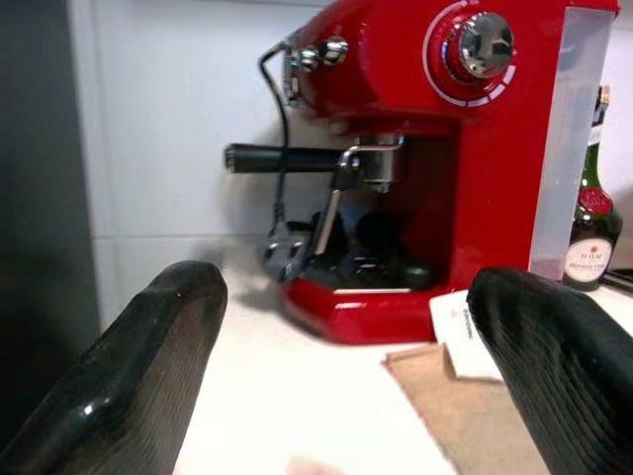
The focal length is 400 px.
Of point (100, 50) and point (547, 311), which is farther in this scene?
point (100, 50)

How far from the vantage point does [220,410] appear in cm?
24.5

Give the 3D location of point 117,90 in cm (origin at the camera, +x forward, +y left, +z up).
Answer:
(48.9, 24.6, 17.9)

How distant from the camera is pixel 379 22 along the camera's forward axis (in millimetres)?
279

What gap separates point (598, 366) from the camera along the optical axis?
0.06m

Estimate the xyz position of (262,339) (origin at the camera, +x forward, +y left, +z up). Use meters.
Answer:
(0.343, 0.048, -0.087)

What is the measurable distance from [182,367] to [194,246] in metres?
0.49

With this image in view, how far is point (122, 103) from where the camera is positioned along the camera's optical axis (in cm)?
49.3

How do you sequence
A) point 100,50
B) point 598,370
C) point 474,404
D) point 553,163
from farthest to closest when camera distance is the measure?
point 100,50 > point 553,163 > point 474,404 > point 598,370

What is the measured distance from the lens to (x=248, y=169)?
38.9cm

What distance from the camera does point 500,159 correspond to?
1.046ft

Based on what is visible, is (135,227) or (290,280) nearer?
(290,280)

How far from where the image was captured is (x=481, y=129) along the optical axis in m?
0.31

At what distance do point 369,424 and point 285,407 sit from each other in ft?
0.17

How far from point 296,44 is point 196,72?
0.672 ft

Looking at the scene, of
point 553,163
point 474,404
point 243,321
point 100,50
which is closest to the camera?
point 474,404

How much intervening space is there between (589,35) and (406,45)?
5.96 inches

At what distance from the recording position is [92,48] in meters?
0.48

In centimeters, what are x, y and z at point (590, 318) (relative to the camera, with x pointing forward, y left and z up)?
(6.6, -4.5, -1.3)

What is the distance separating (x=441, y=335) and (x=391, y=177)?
0.15 metres

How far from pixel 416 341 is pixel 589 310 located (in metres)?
0.28

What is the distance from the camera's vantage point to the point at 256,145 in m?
0.39

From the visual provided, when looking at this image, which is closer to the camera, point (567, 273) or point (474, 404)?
point (474, 404)
